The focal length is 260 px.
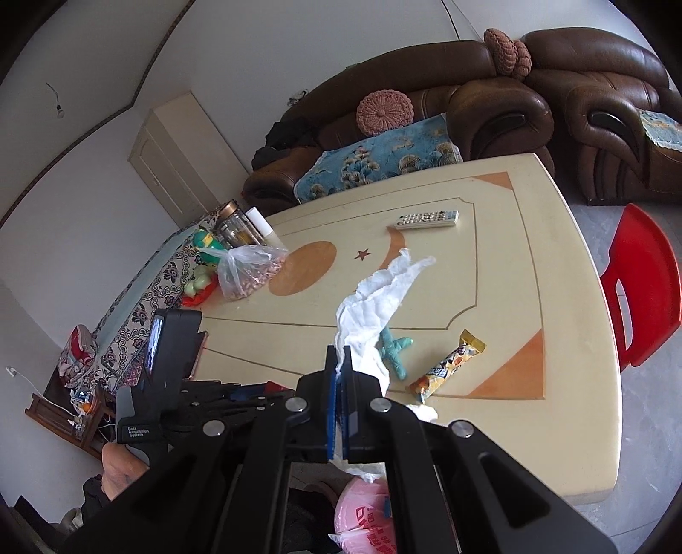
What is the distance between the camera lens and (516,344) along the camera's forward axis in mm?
273

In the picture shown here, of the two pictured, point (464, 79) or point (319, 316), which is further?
point (464, 79)

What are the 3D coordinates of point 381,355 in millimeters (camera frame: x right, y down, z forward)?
(62, 95, 358)

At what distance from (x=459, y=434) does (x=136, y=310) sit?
6.471ft

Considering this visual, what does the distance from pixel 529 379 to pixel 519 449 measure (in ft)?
0.281

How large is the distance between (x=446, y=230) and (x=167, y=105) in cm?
298.2

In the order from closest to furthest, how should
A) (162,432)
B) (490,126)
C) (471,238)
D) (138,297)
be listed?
(162,432), (471,238), (490,126), (138,297)

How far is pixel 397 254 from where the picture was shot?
1.675 feet

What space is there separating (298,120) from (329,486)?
213.2 centimetres

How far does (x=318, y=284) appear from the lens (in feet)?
1.895

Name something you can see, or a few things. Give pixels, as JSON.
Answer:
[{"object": "white crumpled tissue", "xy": [375, 293]}, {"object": "red chair", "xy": [643, 281]}]

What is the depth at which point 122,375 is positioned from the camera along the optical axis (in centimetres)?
127.2

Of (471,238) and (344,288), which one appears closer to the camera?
(471,238)

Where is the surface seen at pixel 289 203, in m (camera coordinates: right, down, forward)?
(-0.310, -0.539, 1.596)

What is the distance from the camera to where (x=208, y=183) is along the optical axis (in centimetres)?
232.0

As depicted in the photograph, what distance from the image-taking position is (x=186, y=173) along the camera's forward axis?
7.411ft

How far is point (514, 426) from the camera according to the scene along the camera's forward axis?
211mm

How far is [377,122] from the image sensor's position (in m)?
1.319
